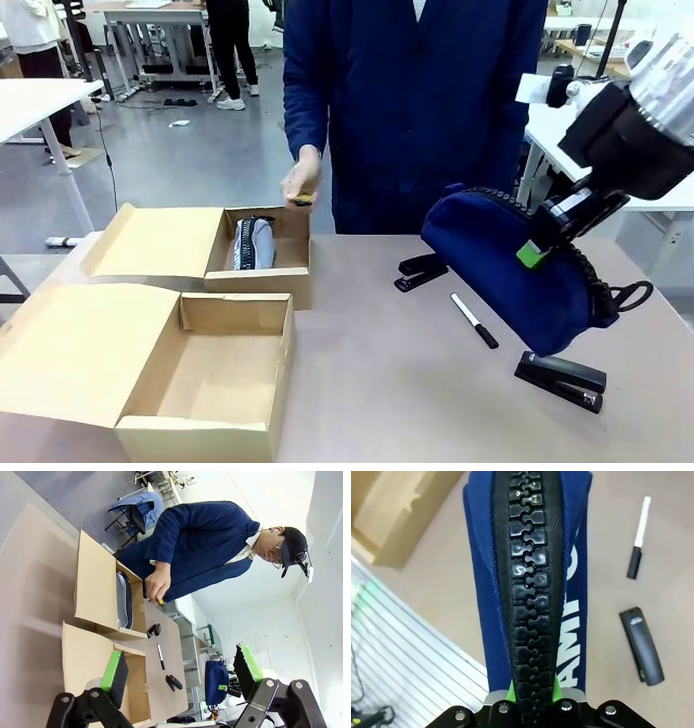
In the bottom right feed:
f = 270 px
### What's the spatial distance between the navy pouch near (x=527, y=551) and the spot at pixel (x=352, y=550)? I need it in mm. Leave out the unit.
553

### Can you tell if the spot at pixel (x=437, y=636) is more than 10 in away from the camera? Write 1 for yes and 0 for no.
1

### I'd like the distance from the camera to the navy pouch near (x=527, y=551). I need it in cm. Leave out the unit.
9.0

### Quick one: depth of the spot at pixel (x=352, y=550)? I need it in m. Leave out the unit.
0.496

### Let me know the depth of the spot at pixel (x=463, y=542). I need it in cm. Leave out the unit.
44.4

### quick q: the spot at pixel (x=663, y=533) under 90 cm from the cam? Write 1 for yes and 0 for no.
1

